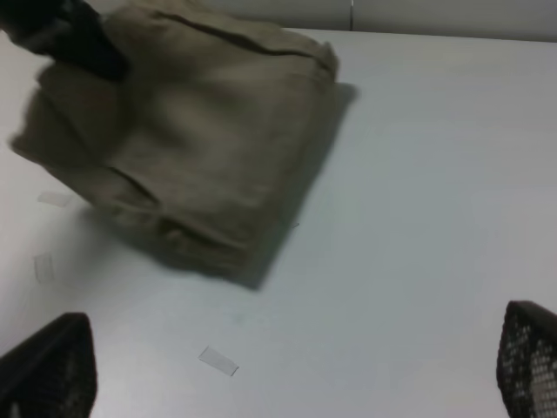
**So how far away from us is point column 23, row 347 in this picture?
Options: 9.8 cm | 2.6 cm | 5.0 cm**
9.8 cm

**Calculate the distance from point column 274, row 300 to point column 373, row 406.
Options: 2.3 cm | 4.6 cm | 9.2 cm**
9.2 cm

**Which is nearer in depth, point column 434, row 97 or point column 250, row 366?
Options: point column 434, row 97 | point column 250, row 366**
point column 250, row 366

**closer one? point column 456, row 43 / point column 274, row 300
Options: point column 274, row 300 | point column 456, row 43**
point column 274, row 300

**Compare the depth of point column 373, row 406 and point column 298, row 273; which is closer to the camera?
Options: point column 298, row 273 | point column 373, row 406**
point column 373, row 406

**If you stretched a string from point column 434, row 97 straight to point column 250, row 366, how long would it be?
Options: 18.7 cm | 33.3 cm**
33.3 cm

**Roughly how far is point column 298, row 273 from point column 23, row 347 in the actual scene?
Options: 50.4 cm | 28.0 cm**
28.0 cm

